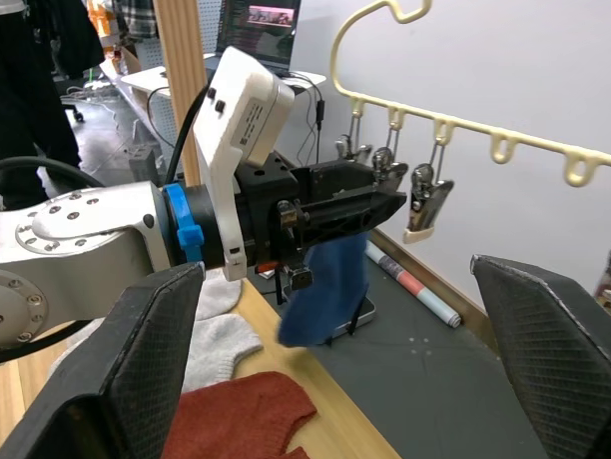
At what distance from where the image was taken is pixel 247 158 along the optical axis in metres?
0.178

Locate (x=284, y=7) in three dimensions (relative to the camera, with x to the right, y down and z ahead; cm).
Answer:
(-6.7, -69.6, 122.4)

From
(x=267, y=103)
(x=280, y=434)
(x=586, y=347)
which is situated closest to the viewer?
(x=586, y=347)

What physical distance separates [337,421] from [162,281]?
292 millimetres

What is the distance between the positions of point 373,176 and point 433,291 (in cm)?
106.6

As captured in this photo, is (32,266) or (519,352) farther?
(32,266)

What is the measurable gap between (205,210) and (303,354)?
0.231 metres

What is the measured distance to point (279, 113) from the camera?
0.550 ft

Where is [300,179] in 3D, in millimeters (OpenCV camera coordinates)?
(-3, -31, 242)

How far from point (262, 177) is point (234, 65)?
5.5cm

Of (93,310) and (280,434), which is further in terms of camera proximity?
(280,434)

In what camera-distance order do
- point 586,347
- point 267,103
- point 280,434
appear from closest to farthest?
point 586,347, point 267,103, point 280,434

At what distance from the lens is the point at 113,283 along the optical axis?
0.188 metres

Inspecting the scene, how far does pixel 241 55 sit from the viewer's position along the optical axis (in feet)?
0.546

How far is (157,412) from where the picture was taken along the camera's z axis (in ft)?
0.240

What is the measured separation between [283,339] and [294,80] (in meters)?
0.985

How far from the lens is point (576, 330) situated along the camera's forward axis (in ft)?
0.219

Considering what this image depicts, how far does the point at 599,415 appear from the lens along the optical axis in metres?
0.061

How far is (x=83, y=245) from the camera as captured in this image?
176 millimetres

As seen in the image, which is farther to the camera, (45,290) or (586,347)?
(45,290)

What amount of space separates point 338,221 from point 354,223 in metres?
0.012

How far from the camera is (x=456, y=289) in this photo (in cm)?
115.1

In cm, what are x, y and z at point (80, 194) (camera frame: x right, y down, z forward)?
(-11.3, -1.8, 19.6)
